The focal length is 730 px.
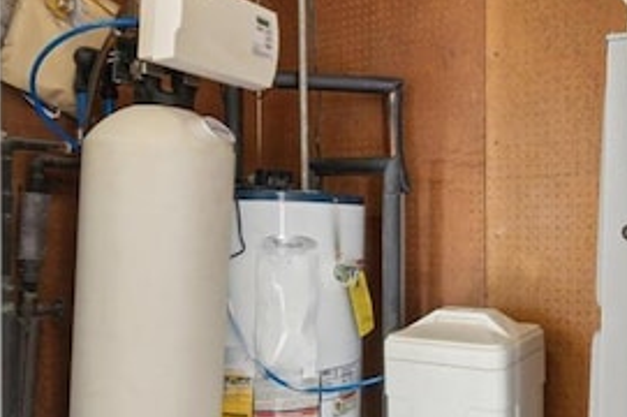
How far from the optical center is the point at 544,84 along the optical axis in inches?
76.2

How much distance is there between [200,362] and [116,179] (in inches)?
15.8

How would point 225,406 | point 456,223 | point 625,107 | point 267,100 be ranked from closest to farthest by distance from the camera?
1. point 625,107
2. point 225,406
3. point 456,223
4. point 267,100

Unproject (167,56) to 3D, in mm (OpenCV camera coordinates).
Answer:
(-280, -301, 1548)

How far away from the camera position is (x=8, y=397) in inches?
72.0

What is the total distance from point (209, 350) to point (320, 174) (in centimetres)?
85

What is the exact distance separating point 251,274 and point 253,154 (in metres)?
0.82

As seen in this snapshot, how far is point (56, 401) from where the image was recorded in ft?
6.61

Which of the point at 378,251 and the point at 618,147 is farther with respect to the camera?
the point at 378,251

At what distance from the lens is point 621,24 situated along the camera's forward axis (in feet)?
5.84

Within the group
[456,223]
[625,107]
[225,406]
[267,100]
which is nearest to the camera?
[625,107]

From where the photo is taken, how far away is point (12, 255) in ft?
6.13

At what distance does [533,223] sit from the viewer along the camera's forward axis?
1950mm

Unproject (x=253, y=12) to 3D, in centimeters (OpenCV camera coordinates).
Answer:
(-13, -44, 172)

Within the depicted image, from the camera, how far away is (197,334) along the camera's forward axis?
153 centimetres

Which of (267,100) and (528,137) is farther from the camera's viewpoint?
(267,100)

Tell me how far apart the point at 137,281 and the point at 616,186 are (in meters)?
0.96

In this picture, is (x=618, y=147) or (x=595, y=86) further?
(x=595, y=86)

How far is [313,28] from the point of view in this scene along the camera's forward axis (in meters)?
2.45

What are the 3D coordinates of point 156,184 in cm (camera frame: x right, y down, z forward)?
(-30, -5, 152)

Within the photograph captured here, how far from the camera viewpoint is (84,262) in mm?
1576

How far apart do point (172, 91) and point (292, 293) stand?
53cm

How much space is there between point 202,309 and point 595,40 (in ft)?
3.92
